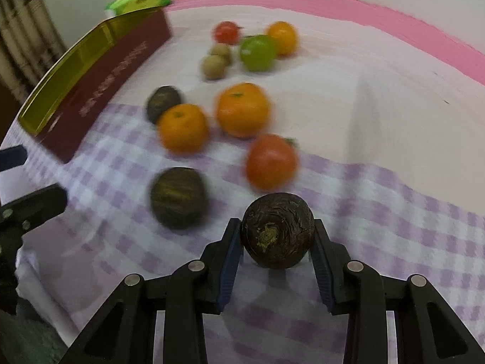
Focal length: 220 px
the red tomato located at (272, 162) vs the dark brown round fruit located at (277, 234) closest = dark brown round fruit
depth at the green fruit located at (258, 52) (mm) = 176
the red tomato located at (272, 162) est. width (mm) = 31
